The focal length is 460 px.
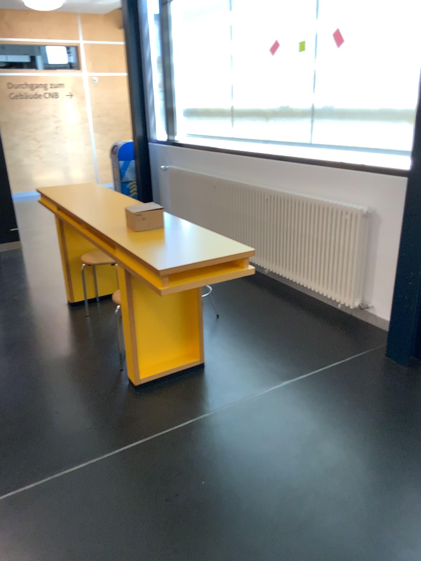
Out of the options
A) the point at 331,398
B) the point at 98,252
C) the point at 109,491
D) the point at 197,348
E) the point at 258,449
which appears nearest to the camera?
the point at 109,491

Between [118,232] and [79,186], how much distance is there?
1.56 meters

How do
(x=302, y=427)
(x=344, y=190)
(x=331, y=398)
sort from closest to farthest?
1. (x=302, y=427)
2. (x=331, y=398)
3. (x=344, y=190)

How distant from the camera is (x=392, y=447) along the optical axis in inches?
86.0

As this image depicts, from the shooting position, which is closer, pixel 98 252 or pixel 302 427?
pixel 302 427

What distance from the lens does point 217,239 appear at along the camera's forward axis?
7.63 feet

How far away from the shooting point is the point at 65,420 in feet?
7.94

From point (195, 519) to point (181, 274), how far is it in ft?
3.29

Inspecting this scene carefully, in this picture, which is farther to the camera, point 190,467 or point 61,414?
point 61,414

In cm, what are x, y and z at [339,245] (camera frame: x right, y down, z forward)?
(94, -21, 335)

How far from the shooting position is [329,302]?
366cm

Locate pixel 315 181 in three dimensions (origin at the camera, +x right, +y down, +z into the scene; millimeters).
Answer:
(817, -712, 3562)

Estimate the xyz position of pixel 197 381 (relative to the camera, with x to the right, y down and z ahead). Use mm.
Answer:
(-73, 635, 2744)

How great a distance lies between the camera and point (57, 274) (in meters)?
4.45

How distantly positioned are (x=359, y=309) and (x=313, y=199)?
0.90m

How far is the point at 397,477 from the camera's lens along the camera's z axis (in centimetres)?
201

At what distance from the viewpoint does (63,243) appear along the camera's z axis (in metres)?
3.75

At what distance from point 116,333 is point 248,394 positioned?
46.4 inches

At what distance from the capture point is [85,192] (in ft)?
12.0

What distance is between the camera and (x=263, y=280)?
4199 millimetres

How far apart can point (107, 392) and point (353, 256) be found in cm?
190

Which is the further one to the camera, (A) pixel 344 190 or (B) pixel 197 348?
(A) pixel 344 190

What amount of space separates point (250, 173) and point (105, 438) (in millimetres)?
2783
